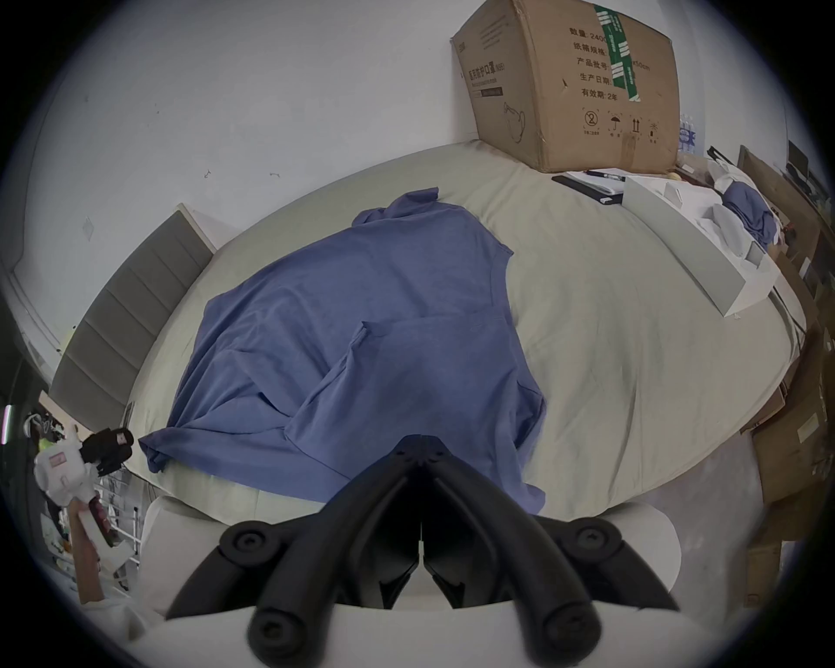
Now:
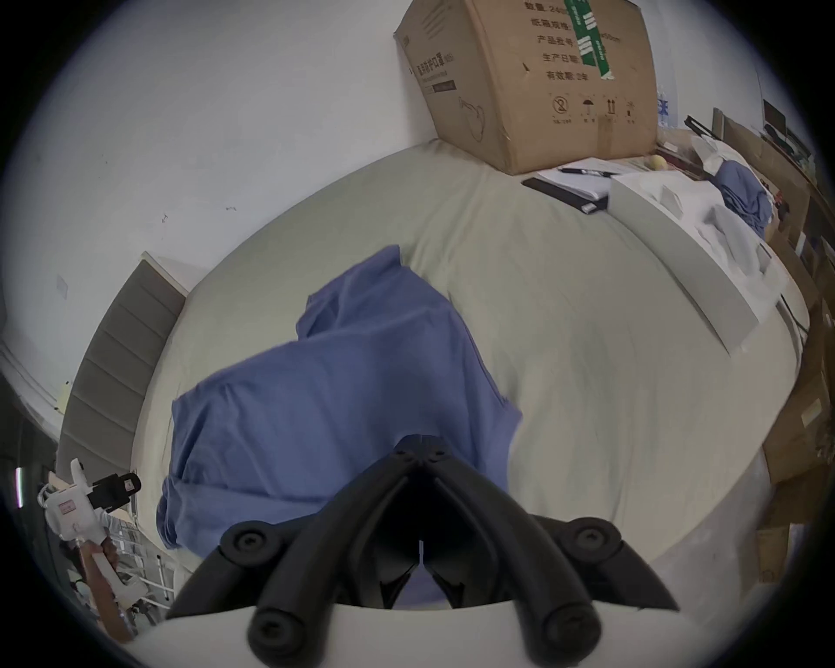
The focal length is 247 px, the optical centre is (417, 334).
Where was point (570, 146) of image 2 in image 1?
[596, 155]
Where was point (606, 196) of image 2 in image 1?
[621, 193]
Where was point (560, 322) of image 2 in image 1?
[578, 268]
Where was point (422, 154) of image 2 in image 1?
[463, 150]
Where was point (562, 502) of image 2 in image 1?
[588, 399]
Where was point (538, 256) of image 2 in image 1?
[561, 226]
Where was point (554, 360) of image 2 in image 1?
[573, 291]
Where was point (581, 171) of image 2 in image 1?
[603, 175]
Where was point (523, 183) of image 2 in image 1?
[553, 178]
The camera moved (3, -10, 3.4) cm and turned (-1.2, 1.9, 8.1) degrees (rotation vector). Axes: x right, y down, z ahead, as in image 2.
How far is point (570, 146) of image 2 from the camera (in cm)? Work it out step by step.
Match in image 1: (596, 155)
Lens distortion: too large to triangulate
Estimated depth ~ 36.8 cm
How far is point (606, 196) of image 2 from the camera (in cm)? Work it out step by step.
Match in image 1: (621, 193)
Lens distortion: too large to triangulate
Estimated depth ~ 28.2 cm
